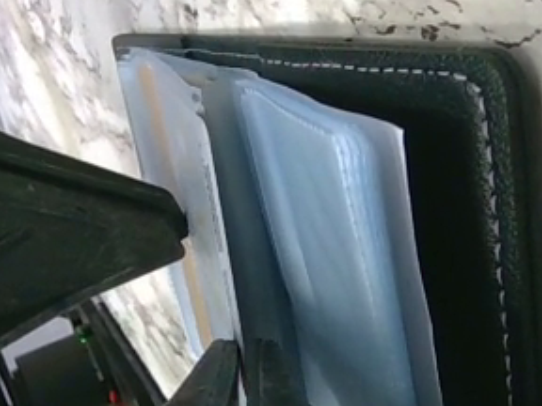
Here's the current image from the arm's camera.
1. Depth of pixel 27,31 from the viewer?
0.366 metres.
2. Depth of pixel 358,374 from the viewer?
0.112 metres.
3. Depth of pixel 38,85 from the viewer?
0.398 metres.
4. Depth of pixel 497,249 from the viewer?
0.085 metres.
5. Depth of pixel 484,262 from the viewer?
0.088 metres.
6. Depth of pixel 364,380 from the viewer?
0.110 metres.
